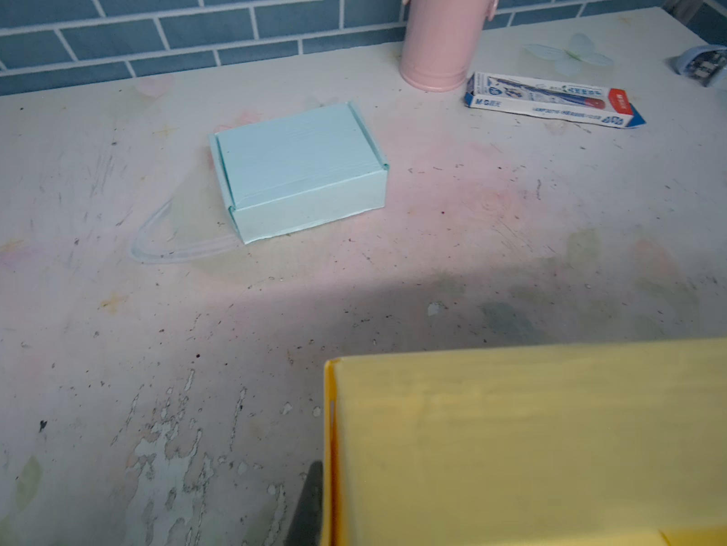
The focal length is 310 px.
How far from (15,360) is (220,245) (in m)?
0.190

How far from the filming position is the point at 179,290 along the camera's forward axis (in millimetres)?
267

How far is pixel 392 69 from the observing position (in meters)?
0.459

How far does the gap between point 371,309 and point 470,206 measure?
0.158 m

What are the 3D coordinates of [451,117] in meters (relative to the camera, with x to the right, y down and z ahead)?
(0.107, -0.181, 0.415)

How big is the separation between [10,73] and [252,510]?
2.033 ft

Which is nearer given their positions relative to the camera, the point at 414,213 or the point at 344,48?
the point at 414,213

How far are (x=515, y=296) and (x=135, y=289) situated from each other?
351 millimetres

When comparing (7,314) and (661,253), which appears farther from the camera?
(661,253)

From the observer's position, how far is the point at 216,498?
193mm

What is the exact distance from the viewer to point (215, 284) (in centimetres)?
27.3

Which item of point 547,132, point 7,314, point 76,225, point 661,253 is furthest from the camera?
point 547,132

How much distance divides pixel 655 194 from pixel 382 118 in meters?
0.308

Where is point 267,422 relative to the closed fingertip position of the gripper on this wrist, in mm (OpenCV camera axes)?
(-63, 49, 131)

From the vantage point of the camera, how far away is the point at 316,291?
0.911 feet

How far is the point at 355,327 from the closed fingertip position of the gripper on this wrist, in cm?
17.6

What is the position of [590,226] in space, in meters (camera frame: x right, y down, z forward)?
(0.228, -0.042, 0.342)

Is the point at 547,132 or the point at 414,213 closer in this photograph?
the point at 414,213

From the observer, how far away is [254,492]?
0.648 ft

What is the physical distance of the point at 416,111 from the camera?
416mm

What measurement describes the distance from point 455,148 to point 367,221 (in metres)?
0.149

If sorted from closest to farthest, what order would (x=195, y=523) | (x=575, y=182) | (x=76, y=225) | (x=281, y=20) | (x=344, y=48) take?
1. (x=195, y=523)
2. (x=76, y=225)
3. (x=575, y=182)
4. (x=281, y=20)
5. (x=344, y=48)

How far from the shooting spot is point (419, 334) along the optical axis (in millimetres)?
267

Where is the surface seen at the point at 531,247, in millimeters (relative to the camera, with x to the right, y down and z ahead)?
(163, -21, 323)

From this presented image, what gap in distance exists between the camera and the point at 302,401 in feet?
0.755

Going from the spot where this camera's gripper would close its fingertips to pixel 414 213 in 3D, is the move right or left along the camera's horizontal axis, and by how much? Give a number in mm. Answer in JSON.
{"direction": "right", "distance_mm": 61}

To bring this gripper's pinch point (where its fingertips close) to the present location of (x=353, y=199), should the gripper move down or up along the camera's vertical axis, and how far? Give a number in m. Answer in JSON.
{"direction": "up", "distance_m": 0.124}
